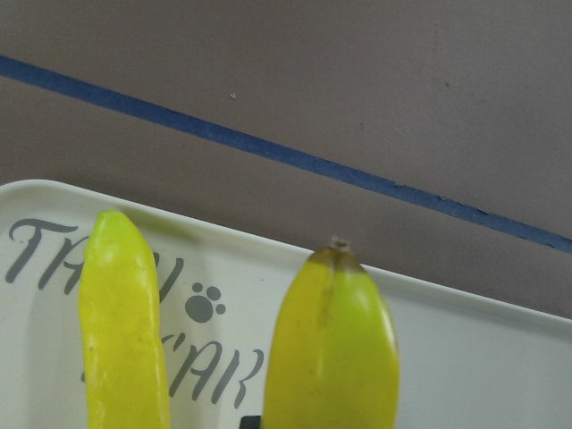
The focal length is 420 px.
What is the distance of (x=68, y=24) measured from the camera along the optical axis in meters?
0.212

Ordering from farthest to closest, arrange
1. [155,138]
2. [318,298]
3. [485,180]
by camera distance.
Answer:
[485,180] > [155,138] > [318,298]

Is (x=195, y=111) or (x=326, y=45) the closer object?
(x=195, y=111)

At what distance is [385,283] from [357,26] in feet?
0.525

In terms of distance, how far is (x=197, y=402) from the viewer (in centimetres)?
20.1

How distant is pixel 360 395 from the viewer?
0.116 meters

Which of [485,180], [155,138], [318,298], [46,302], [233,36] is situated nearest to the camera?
[318,298]

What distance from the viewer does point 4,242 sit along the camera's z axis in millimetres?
187

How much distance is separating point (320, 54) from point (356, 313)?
0.179 m

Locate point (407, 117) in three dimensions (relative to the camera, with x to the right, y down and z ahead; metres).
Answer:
(0.076, -0.063, 0.262)

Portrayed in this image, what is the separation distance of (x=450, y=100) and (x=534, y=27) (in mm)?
102

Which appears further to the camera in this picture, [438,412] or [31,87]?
[438,412]

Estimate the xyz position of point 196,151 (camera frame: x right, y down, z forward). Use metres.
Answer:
(-0.048, -0.035, 0.221)

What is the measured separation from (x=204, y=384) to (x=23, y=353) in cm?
8.2

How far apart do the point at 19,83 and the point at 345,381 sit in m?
0.203

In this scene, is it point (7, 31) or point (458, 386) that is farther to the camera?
point (458, 386)

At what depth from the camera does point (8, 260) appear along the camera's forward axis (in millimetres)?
187

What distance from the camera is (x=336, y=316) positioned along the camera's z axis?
12.3 centimetres

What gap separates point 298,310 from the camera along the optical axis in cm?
12.9

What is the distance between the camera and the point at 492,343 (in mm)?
252

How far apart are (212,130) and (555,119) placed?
0.803 feet

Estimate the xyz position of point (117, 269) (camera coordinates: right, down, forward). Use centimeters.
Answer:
(-7.1, 2.2, 17.4)

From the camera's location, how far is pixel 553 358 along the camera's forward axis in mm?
262
